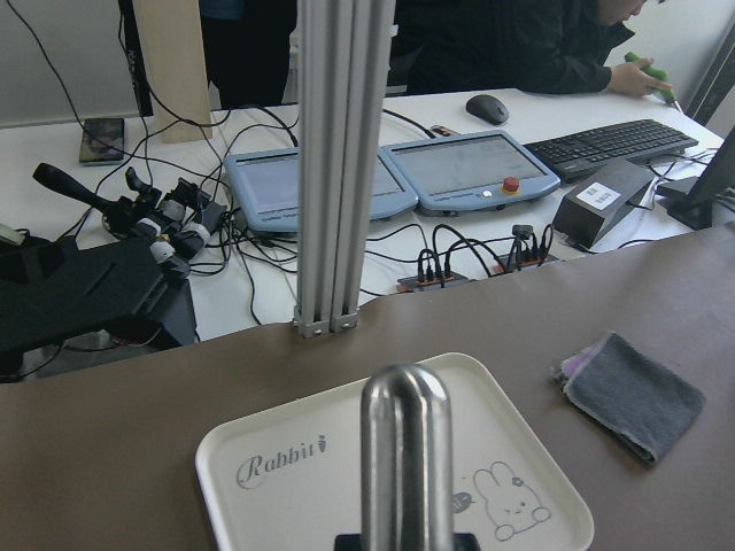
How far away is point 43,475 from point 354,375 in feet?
0.94

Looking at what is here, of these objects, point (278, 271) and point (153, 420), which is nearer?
point (153, 420)

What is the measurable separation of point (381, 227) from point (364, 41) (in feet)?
1.71

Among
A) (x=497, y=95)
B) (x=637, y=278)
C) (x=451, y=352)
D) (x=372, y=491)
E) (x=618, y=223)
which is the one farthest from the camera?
(x=497, y=95)

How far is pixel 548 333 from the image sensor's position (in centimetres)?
63.5

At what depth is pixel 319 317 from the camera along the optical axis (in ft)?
1.87

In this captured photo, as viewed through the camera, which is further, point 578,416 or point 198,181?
point 198,181

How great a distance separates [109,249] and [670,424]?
0.64 meters

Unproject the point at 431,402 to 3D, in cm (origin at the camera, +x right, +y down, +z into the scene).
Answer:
(1.3, 2.6, 11.2)

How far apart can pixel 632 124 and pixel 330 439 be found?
114.2 centimetres

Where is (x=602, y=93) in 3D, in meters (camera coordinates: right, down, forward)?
(0.628, -0.497, 1.431)

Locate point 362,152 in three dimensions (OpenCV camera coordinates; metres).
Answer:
(-0.005, -0.105, 0.441)

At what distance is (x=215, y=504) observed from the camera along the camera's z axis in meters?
0.44

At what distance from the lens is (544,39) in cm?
135.9

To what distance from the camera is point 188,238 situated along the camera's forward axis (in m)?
0.78

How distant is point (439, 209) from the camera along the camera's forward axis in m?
0.92

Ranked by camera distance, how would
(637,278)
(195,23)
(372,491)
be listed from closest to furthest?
1. (372,491)
2. (637,278)
3. (195,23)

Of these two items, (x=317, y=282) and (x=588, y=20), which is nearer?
(x=317, y=282)

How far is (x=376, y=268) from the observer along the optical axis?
32.27 inches

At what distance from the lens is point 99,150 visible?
95.8 centimetres

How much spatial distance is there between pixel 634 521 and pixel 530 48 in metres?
1.20

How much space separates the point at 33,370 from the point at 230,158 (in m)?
0.48

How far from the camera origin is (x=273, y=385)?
1.756 feet
